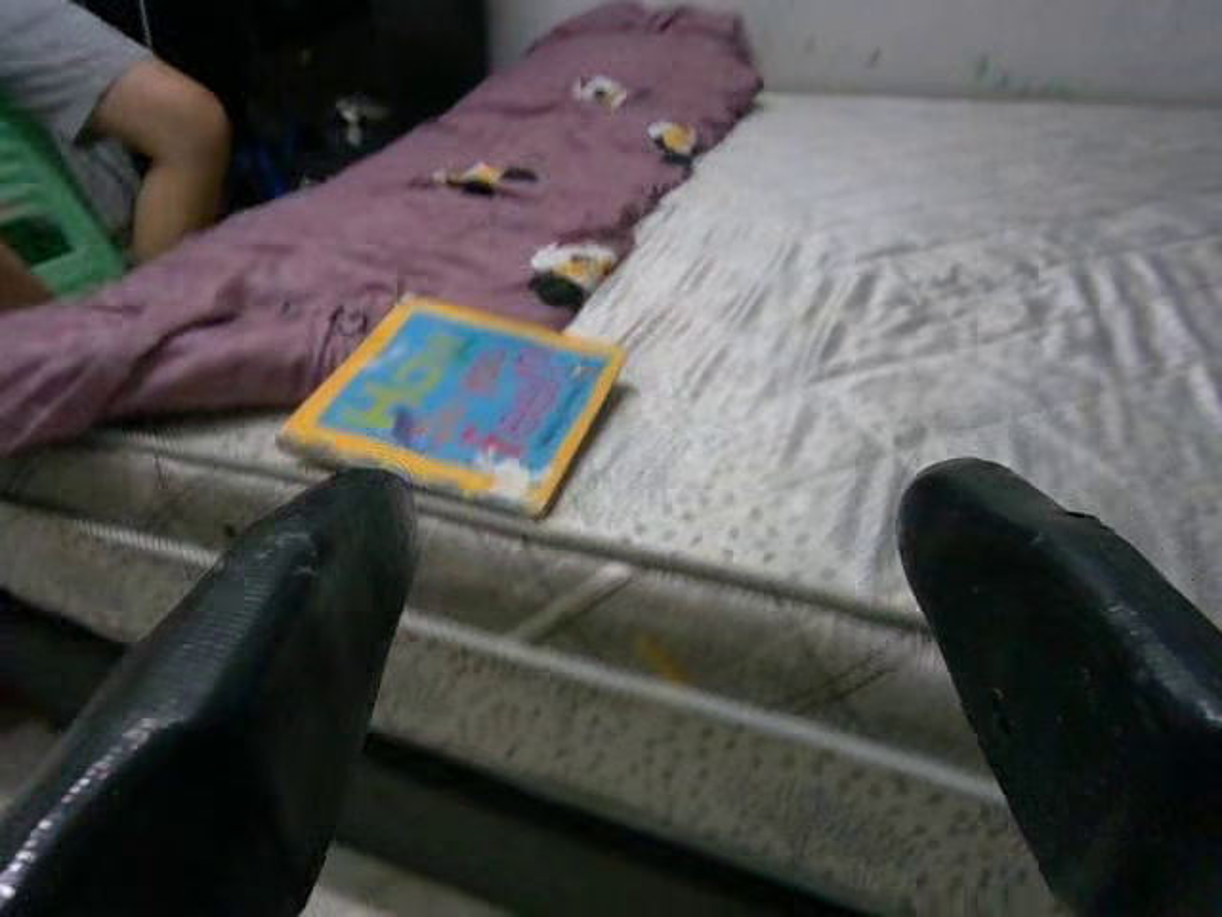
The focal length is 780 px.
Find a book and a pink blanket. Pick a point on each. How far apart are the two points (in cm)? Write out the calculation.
Book: at (472, 402), depth ~ 52.6 cm
Pink blanket: at (239, 319), depth ~ 57.2 cm
Offset in the image plane ~ 19.2 cm
Depth offset = 57.2 - 52.6 = 4.6 cm
Straight-line distance = sqrt(offset in the image plane**2 + depth offset**2) = sqrt(19.2**2 + 4.6**2) = 19.7 cm
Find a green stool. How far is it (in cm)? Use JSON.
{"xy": [48, 224], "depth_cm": 117.8}
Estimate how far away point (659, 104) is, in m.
1.258
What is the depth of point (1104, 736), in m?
0.063
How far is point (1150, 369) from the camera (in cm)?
57.4
